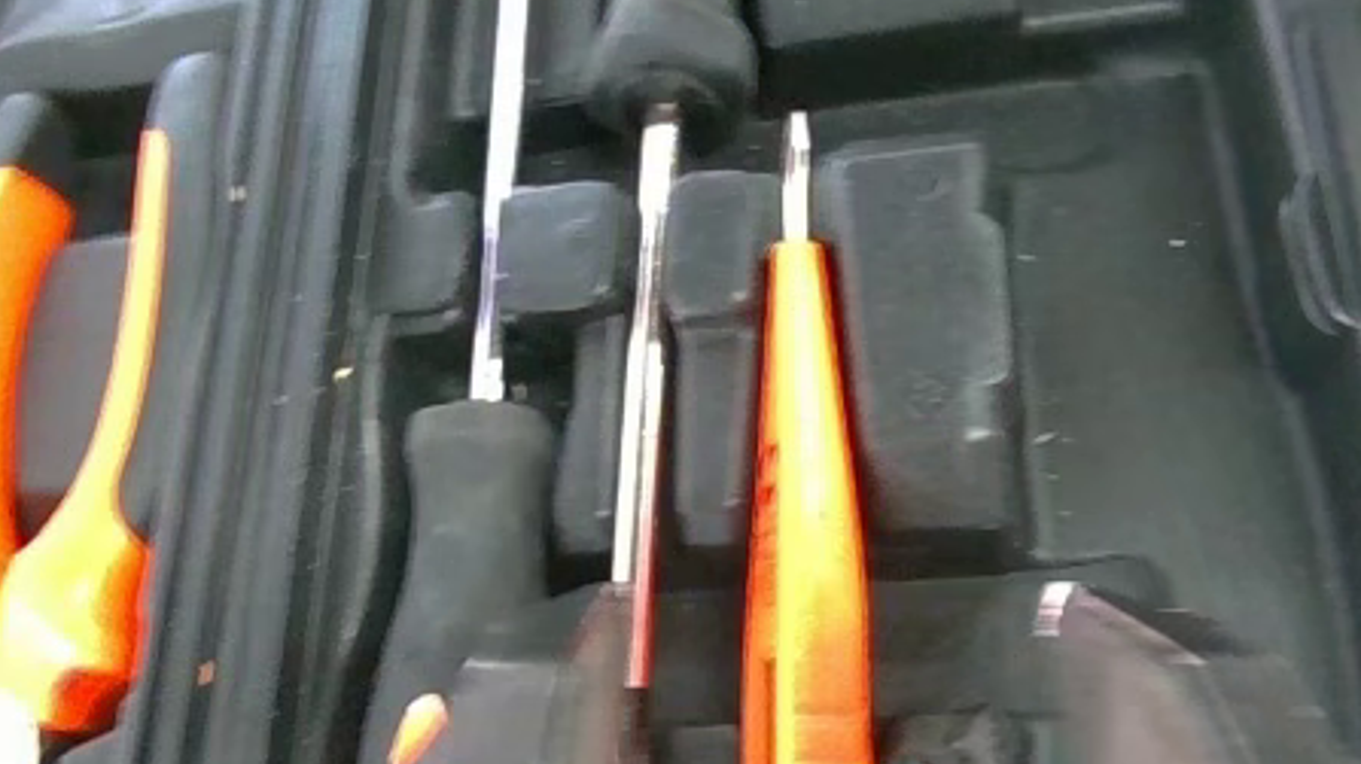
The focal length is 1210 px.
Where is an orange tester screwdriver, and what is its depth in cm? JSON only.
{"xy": [802, 689], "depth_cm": 12.6}
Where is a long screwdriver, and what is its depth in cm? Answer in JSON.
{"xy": [674, 65], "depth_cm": 15.9}
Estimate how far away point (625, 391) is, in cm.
15.2
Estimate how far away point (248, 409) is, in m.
0.154
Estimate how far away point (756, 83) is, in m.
0.163
